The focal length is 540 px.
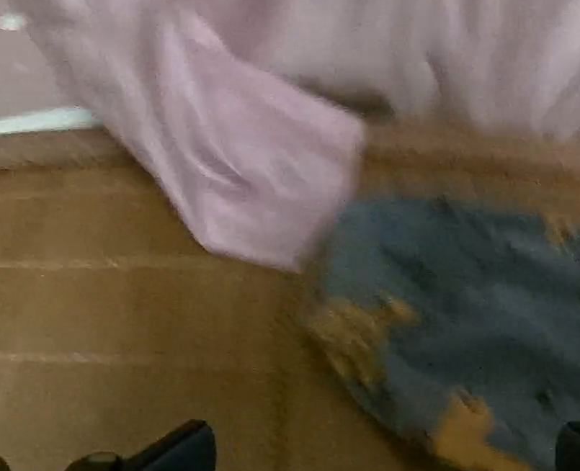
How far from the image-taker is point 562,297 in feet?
0.817

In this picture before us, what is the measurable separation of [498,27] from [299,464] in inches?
13.54

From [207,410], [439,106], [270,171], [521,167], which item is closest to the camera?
[207,410]

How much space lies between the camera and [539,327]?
0.777ft

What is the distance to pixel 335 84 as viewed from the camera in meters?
0.386

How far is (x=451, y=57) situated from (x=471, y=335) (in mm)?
246

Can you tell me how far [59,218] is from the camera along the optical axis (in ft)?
1.028

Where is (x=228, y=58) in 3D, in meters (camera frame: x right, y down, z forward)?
(-0.043, -0.115, 0.331)

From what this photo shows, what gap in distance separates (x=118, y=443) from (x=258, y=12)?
293 millimetres

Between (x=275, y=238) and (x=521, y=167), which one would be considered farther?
(x=521, y=167)

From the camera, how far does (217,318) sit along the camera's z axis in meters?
0.255

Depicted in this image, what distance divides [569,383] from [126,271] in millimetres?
233

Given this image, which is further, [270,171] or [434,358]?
[270,171]

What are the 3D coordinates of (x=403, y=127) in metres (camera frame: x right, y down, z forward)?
(0.082, -0.081, 0.380)

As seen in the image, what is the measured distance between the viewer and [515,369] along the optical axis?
22.1 cm

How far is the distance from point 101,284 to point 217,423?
0.106m

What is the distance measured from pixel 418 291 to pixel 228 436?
116 millimetres

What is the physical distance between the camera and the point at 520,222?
28.6 centimetres

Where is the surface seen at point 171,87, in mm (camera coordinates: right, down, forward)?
(-70, -85, 292)

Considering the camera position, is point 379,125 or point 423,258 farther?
point 379,125

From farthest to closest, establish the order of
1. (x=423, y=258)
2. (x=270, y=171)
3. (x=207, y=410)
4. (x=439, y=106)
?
(x=439, y=106)
(x=270, y=171)
(x=423, y=258)
(x=207, y=410)

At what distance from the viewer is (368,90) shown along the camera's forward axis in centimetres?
39.2

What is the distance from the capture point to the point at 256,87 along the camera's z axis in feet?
1.076
